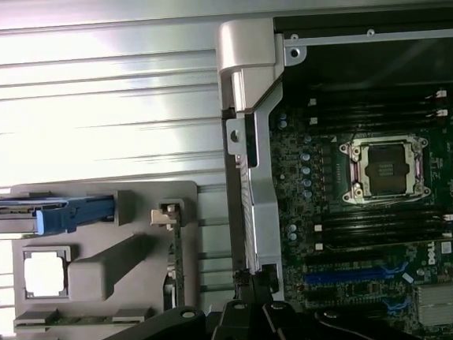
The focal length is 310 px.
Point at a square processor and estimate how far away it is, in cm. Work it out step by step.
Position in the image: (385, 163)
Edges: (349, 172), (422, 167)
Span in pixels = √((422 − 349)² + (172 − 167)²) = 73 px
True span ≈ 8.3 cm
Distance from the camera = focal length × true span / span in pixels = 310 × 8.3 / 73 = 35.2 cm
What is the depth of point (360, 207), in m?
0.345
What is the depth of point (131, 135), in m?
0.362
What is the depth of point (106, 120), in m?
0.361
